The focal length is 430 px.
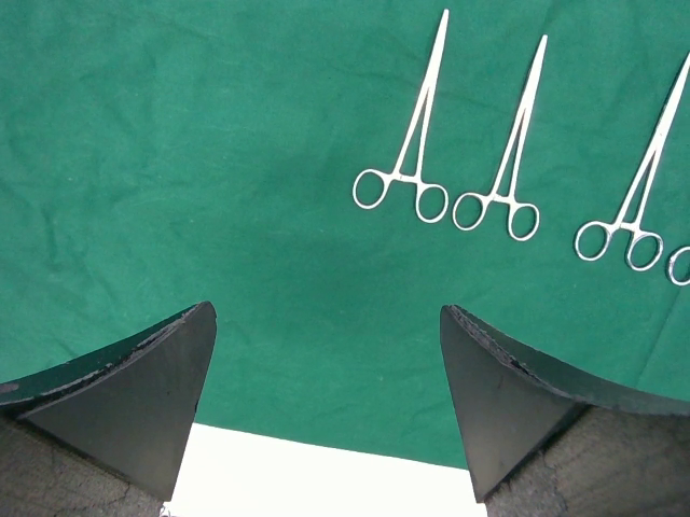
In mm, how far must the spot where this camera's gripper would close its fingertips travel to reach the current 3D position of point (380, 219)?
172

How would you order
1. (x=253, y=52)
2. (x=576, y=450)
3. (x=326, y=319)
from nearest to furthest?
(x=576, y=450) → (x=253, y=52) → (x=326, y=319)

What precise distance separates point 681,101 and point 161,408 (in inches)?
14.86

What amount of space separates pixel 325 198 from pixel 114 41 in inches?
6.68

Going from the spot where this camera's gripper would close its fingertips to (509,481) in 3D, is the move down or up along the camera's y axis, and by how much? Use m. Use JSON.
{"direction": "down", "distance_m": 0.029}

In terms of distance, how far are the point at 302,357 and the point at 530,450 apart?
0.885ft

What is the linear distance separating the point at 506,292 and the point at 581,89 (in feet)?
0.505

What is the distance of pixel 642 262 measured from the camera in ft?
1.081

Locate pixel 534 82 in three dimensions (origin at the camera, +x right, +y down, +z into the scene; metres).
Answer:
(0.132, -0.125, 0.290)

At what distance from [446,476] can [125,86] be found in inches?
15.75

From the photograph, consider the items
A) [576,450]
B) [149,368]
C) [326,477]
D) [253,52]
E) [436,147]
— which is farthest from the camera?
[326,477]

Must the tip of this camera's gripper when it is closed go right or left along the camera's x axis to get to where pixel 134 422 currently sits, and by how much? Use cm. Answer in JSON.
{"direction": "left", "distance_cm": 4.1}

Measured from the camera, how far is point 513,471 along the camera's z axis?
0.283 ft

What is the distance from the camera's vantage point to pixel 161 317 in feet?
1.056

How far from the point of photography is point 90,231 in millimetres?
302

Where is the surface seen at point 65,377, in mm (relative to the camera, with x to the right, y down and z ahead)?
(-54, 22, 81)

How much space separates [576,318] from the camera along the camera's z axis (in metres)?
0.340

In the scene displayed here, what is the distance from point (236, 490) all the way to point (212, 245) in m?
0.220

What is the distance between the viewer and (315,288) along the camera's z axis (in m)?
0.322

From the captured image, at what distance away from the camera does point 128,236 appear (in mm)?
305

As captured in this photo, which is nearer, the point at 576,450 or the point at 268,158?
the point at 576,450

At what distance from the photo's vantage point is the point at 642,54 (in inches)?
11.37

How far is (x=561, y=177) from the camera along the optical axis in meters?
0.309

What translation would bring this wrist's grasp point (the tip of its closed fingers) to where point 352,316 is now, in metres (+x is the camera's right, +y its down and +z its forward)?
(0.012, 0.024, 0.180)

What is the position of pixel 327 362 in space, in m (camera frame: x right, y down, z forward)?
(-0.012, 0.079, 0.339)

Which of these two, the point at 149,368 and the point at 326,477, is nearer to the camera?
the point at 149,368

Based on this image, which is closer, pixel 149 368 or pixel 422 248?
pixel 149 368
